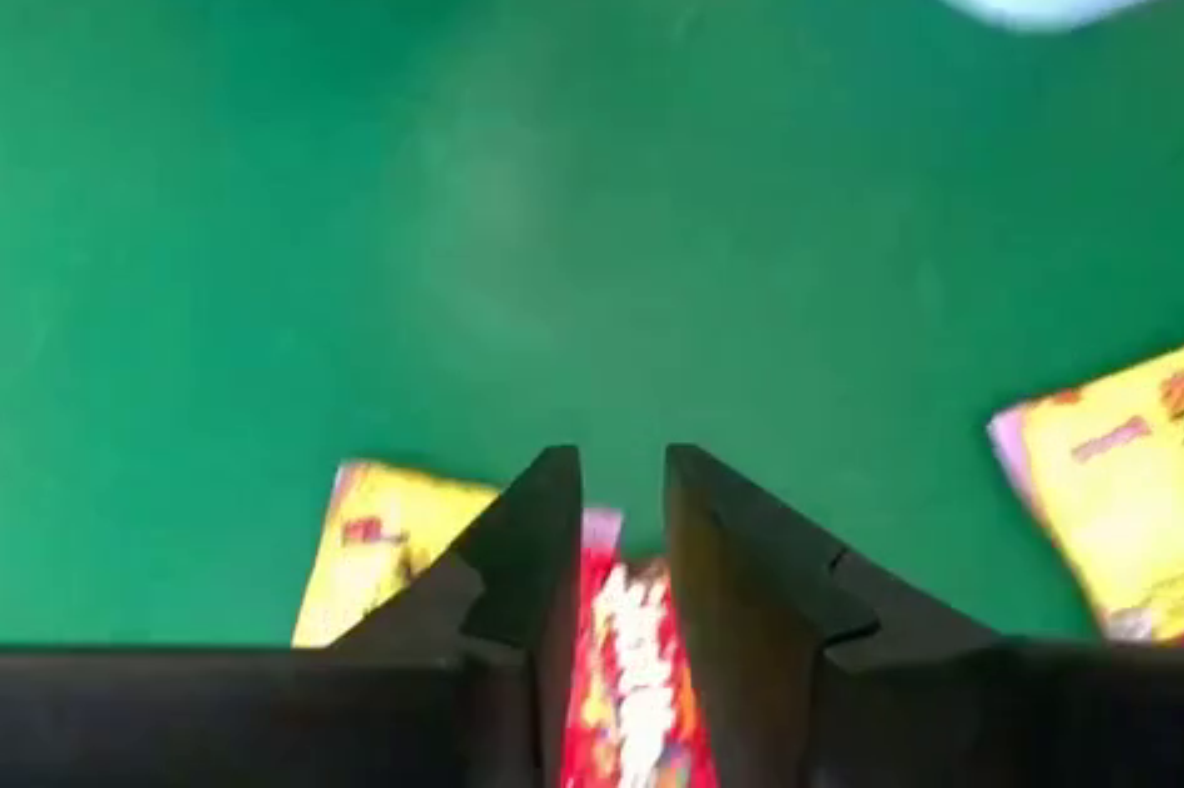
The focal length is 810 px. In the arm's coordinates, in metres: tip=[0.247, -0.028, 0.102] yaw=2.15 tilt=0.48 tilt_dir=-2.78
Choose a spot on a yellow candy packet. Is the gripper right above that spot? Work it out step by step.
Yellow candy packet: at (1132, 454)
Going straight down, the gripper lands at: (550, 464)
Offset right in the picture ≈ 0.165 m
Offset up in the picture ≈ 0.002 m
Picture right, in the arm's axes = (cos(yaw), sin(yaw)) = (cos(2.15), sin(2.15)) = (-0.547, 0.837)
Picture up, in the arm's axes = (-sin(yaw), cos(yaw)) = (-0.837, -0.547)
Move = offset right * picture right + offset up * picture up = 0.165 * (-0.547, 0.837) + 0.002 * (-0.837, -0.547) = (-0.092, 0.137) m
Goal = tip + move = (0.247, -0.028) + (-0.092, 0.137) = (0.155, 0.109) m
Length of the move = sqrt((-0.092)^2 + 0.137^2) = 0.165 m
Lined up (within 0.02 m)? 0.165 >= 0.02, so no
